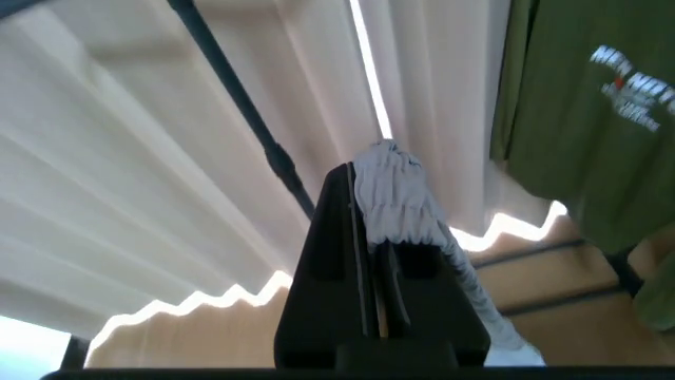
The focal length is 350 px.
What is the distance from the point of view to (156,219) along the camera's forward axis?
0.947 metres

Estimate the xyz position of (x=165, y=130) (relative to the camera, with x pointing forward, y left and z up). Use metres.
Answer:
(0.704, 0.342, 0.123)

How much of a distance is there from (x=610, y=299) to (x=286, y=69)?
108.7 centimetres

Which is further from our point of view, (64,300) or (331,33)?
(64,300)

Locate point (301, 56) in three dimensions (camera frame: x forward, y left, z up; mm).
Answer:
(617, 56, 240)

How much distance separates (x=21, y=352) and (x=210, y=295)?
679 millimetres

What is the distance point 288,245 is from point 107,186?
0.539 metres

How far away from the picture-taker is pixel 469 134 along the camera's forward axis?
80.9 centimetres

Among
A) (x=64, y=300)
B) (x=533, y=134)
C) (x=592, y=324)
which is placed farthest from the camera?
(x=64, y=300)

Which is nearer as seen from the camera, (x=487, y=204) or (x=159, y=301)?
(x=487, y=204)

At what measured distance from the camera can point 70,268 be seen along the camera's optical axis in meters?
1.085

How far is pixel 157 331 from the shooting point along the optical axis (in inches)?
53.78

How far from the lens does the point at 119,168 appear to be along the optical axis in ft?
2.540

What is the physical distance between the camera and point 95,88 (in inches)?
24.12

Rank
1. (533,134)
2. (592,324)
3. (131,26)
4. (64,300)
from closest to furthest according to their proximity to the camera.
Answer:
(131,26) → (533,134) → (592,324) → (64,300)

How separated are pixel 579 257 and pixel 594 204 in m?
0.493

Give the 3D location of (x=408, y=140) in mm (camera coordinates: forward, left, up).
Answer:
(806, -178, 116)

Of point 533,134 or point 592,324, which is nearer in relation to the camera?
point 533,134

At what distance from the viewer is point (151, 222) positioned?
0.955m

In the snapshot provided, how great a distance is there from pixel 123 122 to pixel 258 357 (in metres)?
0.892

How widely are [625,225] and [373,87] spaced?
0.536 metres

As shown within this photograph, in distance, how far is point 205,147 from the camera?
0.749m

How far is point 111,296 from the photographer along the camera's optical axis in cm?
128.8
